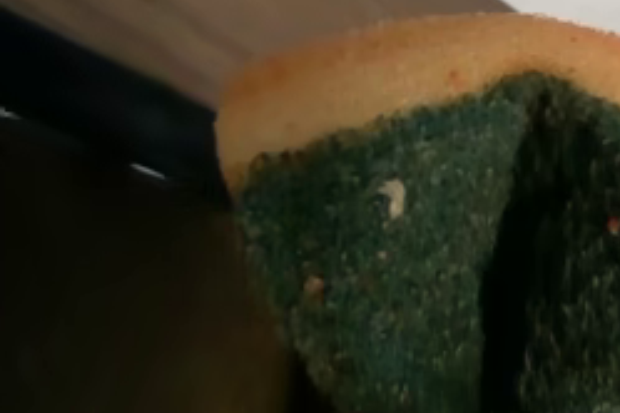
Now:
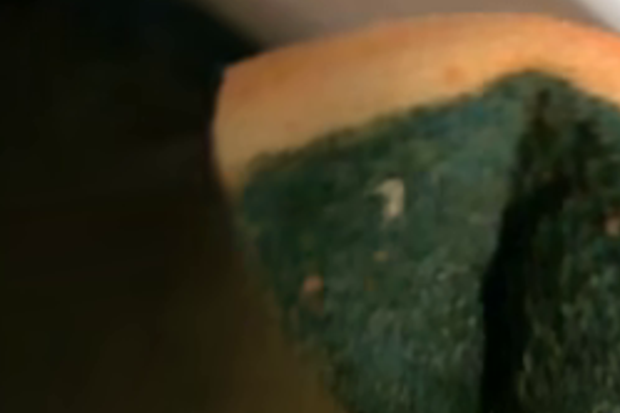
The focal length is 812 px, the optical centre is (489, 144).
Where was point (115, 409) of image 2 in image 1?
out of view
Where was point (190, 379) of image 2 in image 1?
out of view
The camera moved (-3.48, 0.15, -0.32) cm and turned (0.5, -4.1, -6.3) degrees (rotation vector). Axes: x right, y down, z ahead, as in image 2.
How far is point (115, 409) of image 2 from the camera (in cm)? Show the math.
Match in image 1: out of view, so can't triangulate
Estimated depth ≈ 20.1 cm
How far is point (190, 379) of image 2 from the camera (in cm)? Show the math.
Match in image 1: out of view, so can't triangulate
Estimated depth ≈ 21.6 cm
